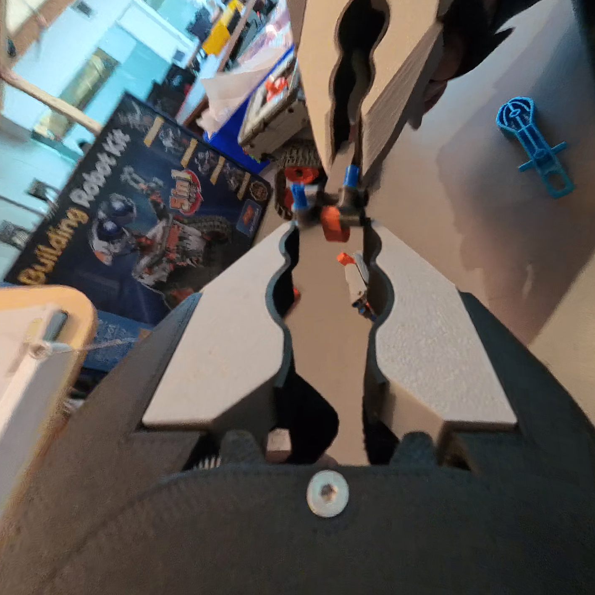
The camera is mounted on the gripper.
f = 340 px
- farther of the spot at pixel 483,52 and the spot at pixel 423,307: spot at pixel 483,52
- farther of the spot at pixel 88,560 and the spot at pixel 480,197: spot at pixel 480,197
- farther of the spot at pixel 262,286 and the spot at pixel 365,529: spot at pixel 262,286
